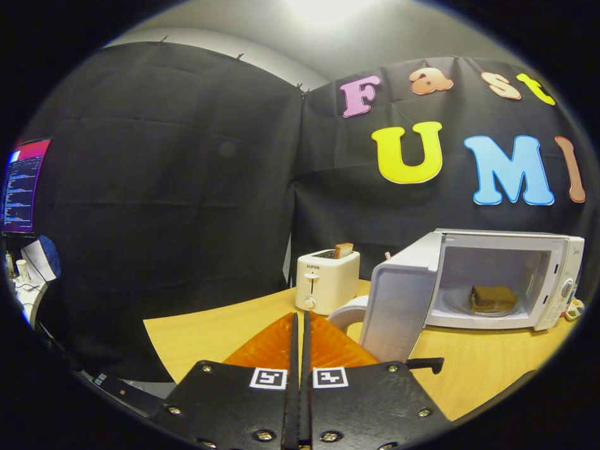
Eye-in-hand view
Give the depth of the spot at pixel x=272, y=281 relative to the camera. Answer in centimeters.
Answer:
99.3 cm
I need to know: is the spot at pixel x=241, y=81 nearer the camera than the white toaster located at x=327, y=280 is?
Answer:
no
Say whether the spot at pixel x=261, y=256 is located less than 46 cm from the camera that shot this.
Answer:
no
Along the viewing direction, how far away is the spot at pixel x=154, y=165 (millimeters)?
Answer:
628 mm
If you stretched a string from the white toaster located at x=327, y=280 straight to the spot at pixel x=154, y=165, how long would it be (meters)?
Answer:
0.770 m
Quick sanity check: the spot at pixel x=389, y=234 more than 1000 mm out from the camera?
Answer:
no
